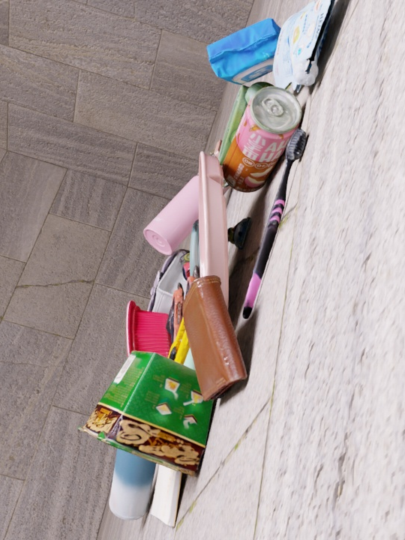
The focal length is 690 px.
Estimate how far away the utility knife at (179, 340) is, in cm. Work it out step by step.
Edge pixels: (183, 321), (168, 357)
Actual size across the view ~ 4.5 cm
Size in the image = sqrt((183 - 168)**2 + (357 - 321)**2) = 39 px
Distance = focal length * actual size / size in the image = 690 * 4.5 / 39 = 79.6 cm
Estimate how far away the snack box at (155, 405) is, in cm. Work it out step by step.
Edge pixels: (82, 426), (199, 471)
Actual size across the view ~ 13.4 cm
Size in the image = sqrt((199 - 82)**2 + (471 - 426)**2) = 125 px
Distance = focal length * actual size / size in the image = 690 * 13.4 / 125 = 74.0 cm
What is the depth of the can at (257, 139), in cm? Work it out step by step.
Edge pixels: (283, 88), (239, 191)
Actual size across the view ~ 12.5 cm
Size in the image = sqrt((283 - 239)**2 + (191 - 88)**2) = 112 px
Distance = focal length * actual size / size in the image = 690 * 12.5 / 112 = 77.0 cm
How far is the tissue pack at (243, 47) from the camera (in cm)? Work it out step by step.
Edge pixels: (209, 63), (280, 29)
Actual size across the view ~ 10.2 cm
Size in the image = sqrt((280 - 209)**2 + (63 - 29)**2) = 79 px
Distance = focal length * actual size / size in the image = 690 * 10.2 / 79 = 89.1 cm
